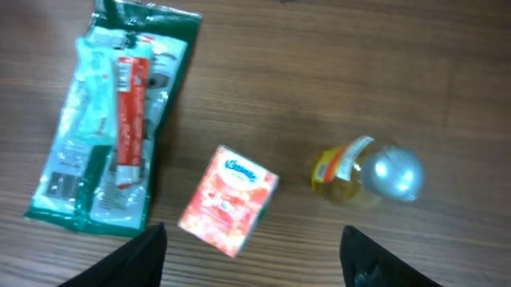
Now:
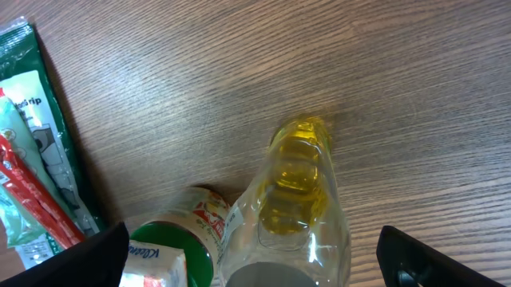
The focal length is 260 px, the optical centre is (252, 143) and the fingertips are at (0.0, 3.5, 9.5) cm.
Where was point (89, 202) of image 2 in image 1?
[157, 140]
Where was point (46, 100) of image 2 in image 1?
[180, 61]
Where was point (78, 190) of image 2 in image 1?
[157, 127]
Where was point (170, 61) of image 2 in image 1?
[277, 84]
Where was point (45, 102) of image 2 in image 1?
[178, 61]
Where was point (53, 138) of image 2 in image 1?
[167, 85]
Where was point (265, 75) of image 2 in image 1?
[329, 119]
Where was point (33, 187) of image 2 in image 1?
[140, 105]
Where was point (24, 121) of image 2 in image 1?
[152, 64]
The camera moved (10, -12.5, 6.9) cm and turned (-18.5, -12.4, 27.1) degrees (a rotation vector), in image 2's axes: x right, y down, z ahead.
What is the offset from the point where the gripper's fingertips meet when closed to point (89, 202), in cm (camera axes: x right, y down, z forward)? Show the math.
Same point in image 1: (157, 140)
Lens distortion: small
Corrected for the turn = (157, 140) rotated by (18.5, 12.4, -27.1) degrees = (203, 89)
Shift in x = 203 − 89 = 114 px
Pixels from centre = 203 − 252 = -49 px
Depth = (focal length × move right − pixels from centre × move ahead) / shift = (260 × 10 − (-49) × 6.9) / 114 = (2600 − (-338.1)) / 114 = 2938.1 / 114 = 25.8 cm
Right of the camera ≈ -16.4 cm
Down from the camera ≈ 5.9 cm
Offset = (right, down, depth) − fingertips = (-16.4, 5.9, 25.8) − (0.0, 3.5, 9.5) = (-16.4, 2.4, 16.3) cm
Between the fingers? no
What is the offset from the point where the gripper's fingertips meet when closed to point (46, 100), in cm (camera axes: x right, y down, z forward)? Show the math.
Same point in image 1: (180, 61)
Lens distortion: small
Corrected for the turn = (180, 61) rotated by (18.5, 12.4, -27.1) degrees = (178, 1)
Shift in x = 178 − 46 = 132 px
Pixels from centre = 178 − 252 = -74 px
Depth = (focal length × move right − pixels from centre × move ahead) / shift = (260 × 10 − (-74) × 6.9) / 132 = (2600 − (-510.6)) / 132 = 3110.6 / 132 = 23.6 cm
Right of the camera ≈ -19.0 cm
Down from the camera ≈ -4.0 cm
Offset = (right, down, depth) − fingertips = (-19.0, -4.0, 23.6) − (0.0, 3.5, 9.5) = (-19.0, -7.5, 14.1) cm
Between the fingers? no
